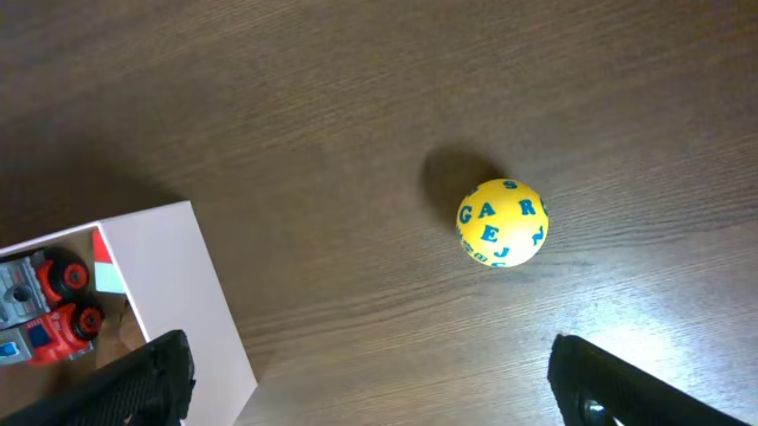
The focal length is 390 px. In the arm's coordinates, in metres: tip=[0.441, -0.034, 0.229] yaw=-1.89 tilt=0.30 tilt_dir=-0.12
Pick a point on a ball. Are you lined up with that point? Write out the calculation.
Ball: pixel (501, 226)
Spot straight below the gripper: (394, 216)
Error right in the image ≈ 0.075 m
Error up in the image ≈ 0.004 m
Image right, in the arm's axes = (cos(yaw), sin(yaw)) = (cos(-1.89), sin(-1.89)) = (-0.314, -0.949)
Image up, in the arm's axes = (-sin(yaw), cos(yaw)) = (0.949, -0.314)
Move = error right * image right + error up * image up = 0.075 * (-0.314, -0.949) + 0.004 * (0.949, -0.314) = (-0.020, -0.072) m
Goal = tip + move = (0.441, -0.034) + (-0.020, -0.072) = (0.421, -0.106) m
Distance to move = sqrt((-0.020)^2 + (-0.072)^2) = 0.075 m
Lined up (within 0.02 m)? 0.075 >= 0.02, so no
